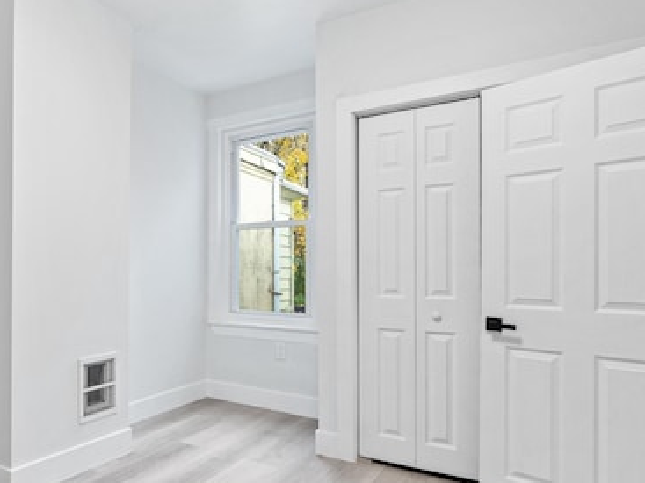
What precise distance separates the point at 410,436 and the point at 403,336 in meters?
0.56

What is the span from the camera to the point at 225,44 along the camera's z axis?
3419 mm

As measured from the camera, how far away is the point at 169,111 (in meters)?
3.89

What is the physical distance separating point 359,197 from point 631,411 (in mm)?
1619

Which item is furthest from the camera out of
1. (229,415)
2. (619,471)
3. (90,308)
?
(229,415)

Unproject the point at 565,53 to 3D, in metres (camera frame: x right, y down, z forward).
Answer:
(1.08, -0.85, 2.59)

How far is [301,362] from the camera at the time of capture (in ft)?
12.4

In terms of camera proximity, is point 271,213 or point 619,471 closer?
point 619,471

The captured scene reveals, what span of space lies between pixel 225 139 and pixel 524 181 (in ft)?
8.45

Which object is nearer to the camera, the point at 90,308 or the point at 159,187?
the point at 90,308

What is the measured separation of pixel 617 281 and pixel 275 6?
7.33 ft

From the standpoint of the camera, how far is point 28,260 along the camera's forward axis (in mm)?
2310

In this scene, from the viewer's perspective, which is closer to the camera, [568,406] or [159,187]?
[568,406]

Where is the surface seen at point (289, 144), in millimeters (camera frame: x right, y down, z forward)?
(-311, -785, 4201)

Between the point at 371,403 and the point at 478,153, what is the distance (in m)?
1.48

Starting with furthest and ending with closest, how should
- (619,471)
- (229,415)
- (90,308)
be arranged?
1. (229,415)
2. (90,308)
3. (619,471)

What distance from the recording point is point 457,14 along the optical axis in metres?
2.85

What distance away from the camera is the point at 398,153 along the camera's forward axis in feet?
9.68

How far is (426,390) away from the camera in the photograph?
2.82 metres

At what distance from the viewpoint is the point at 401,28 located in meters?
2.96

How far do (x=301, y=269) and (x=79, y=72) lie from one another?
2.15m

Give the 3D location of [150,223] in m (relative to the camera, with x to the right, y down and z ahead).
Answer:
(-1.32, -0.13, 3.64)

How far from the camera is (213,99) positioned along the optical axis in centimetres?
429
